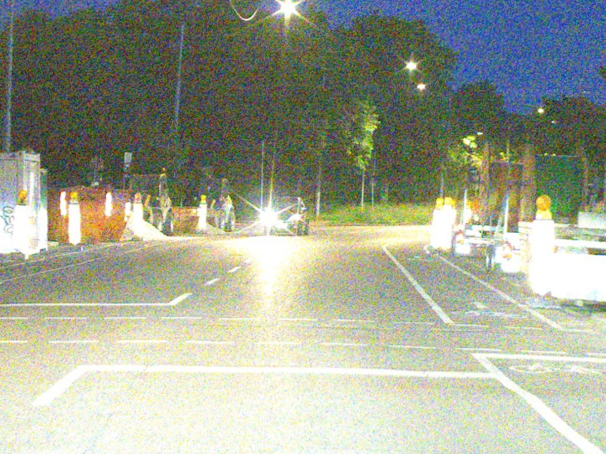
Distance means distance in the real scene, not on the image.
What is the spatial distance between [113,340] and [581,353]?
14.6 feet

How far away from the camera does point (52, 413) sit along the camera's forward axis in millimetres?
13894

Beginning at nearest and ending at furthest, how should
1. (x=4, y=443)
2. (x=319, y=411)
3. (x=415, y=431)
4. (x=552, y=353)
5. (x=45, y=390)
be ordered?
(x=4, y=443)
(x=415, y=431)
(x=319, y=411)
(x=45, y=390)
(x=552, y=353)

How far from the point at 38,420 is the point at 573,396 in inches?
166

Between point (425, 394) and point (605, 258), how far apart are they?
1767 centimetres

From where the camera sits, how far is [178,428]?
43.3 feet

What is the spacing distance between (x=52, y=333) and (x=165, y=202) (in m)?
51.7

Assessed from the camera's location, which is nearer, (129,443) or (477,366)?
(129,443)

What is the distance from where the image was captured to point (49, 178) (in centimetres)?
5433

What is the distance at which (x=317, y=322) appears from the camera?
23.2 metres

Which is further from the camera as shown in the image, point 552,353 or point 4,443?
point 552,353

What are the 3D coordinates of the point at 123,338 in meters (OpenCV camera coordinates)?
(-1.70, 1.05, 20.28)

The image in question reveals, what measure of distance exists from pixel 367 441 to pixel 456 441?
1.83ft

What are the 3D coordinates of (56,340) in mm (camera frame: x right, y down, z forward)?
(-2329, 1067, 20234)

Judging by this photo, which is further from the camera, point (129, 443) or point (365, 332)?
point (365, 332)

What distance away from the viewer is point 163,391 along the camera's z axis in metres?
15.5

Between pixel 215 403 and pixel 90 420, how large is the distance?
1.44 metres

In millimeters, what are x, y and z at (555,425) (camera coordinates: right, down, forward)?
(1621, 1269, 13725)

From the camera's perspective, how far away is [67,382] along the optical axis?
52.0ft

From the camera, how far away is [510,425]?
44.9 ft

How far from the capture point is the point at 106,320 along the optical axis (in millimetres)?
23186

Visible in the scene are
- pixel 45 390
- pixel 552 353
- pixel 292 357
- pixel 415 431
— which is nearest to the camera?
pixel 415 431

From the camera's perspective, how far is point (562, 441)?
42.6 feet
